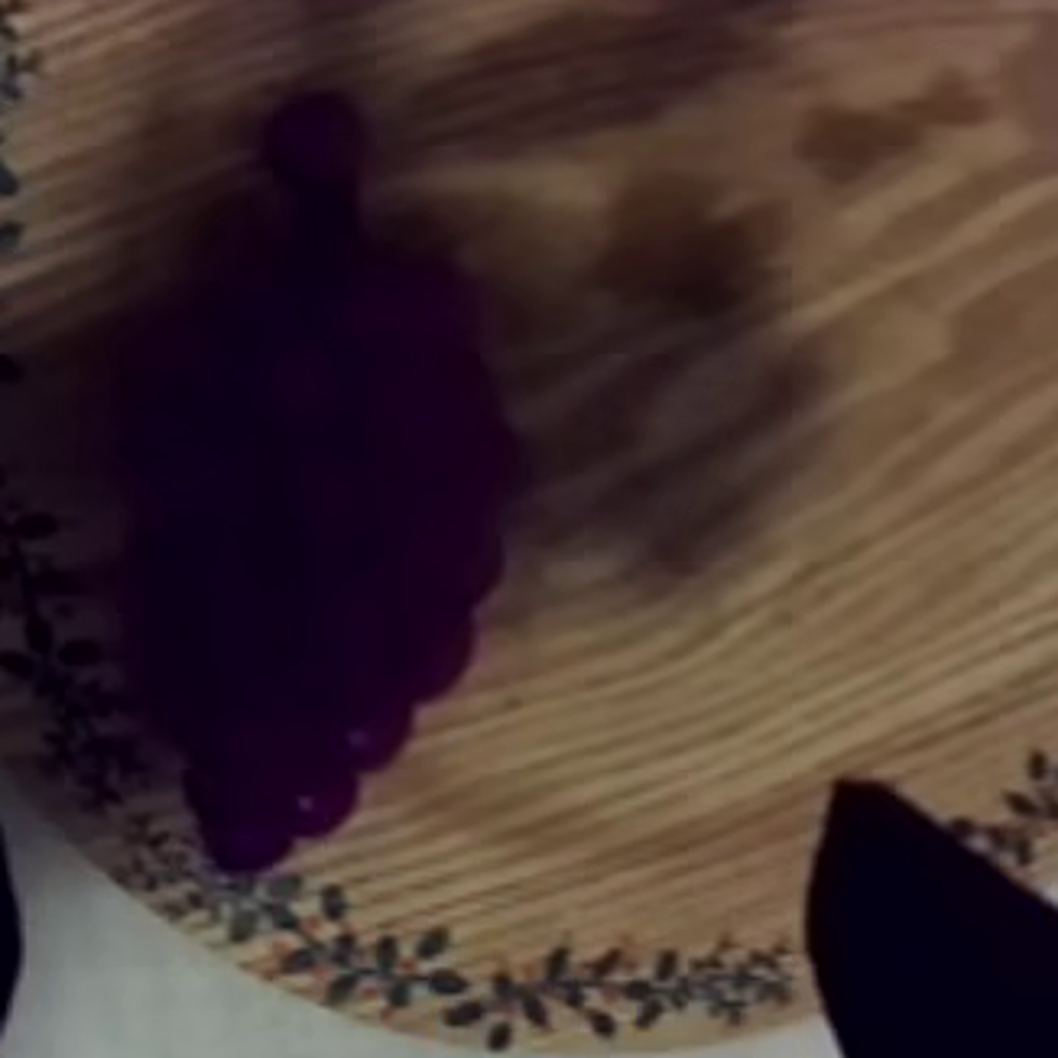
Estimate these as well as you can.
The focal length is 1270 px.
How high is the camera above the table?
0.221 m
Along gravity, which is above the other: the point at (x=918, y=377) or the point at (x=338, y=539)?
The point at (x=338, y=539)
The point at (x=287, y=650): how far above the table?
0.022 m
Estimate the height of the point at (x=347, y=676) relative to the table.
0.025 m
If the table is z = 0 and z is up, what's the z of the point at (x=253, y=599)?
0.018 m
